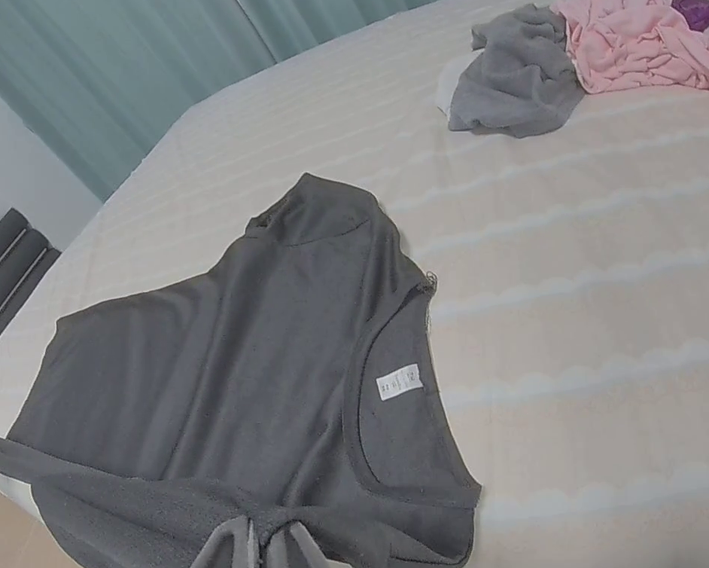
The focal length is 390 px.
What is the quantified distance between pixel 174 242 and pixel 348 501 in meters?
0.52

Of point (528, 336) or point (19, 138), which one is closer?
point (528, 336)

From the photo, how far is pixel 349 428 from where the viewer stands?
26.7cm

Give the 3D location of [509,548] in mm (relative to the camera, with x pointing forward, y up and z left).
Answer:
(188, -141, -93)

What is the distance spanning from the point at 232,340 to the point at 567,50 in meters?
0.53

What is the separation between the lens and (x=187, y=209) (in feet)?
2.21

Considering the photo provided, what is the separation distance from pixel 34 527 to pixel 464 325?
1.34 metres

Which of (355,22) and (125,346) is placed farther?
(355,22)

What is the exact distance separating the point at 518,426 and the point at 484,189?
0.24 m

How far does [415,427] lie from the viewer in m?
0.25

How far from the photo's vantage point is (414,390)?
27.3cm

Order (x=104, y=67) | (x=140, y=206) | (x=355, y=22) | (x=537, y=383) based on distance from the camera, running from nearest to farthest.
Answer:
1. (x=537, y=383)
2. (x=140, y=206)
3. (x=355, y=22)
4. (x=104, y=67)

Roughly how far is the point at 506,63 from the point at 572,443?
1.351 ft

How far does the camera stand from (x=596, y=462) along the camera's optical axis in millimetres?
204

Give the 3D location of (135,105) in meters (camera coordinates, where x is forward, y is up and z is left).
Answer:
(1.841, 1.026, 1.155)

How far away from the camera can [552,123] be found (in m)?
0.42

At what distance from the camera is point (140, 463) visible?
0.30 meters

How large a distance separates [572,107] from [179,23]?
1759 millimetres

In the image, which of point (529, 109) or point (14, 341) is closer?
point (529, 109)

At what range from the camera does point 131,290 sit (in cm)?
54.2

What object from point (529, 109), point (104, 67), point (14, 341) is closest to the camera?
point (529, 109)

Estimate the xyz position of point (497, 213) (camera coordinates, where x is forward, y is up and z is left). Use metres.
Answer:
(0.369, 0.066, -0.135)

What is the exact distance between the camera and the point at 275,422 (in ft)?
0.94
